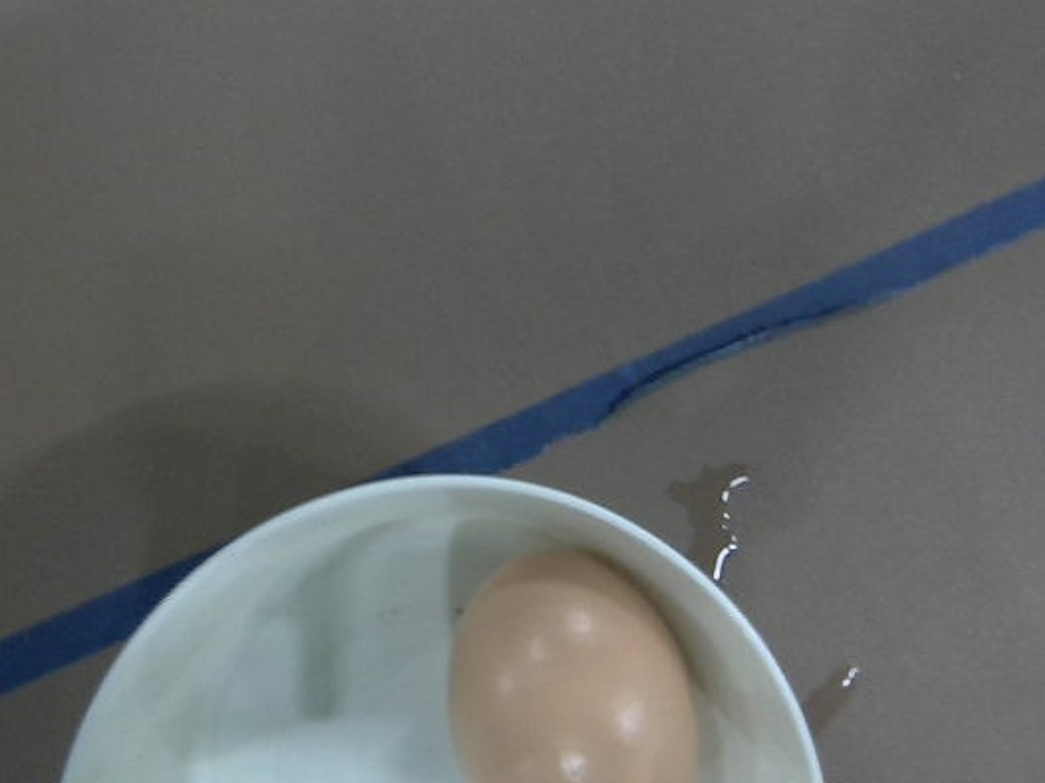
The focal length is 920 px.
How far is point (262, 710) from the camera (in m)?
0.18
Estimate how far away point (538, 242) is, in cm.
19.6
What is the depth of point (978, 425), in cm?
20.0
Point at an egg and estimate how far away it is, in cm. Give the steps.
Location: (574, 694)
Opposite edges: (451, 697), (693, 697)
Size in the image = 693 - 451 = 242 px
Actual size ≈ 4.4 cm
Distance from the camera = focal length * actual size / size in the image = 920 * 4.4 / 242 = 16.7 cm
